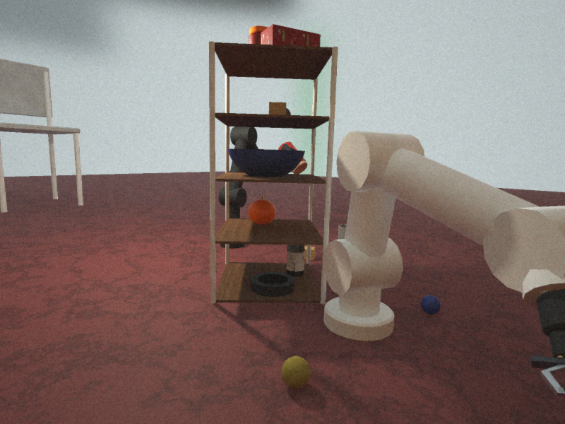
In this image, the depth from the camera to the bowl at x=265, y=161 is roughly 807 mm.
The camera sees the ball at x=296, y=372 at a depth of 486 mm.
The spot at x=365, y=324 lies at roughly 631 mm from the camera.
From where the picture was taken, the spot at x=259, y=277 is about 880 mm away.
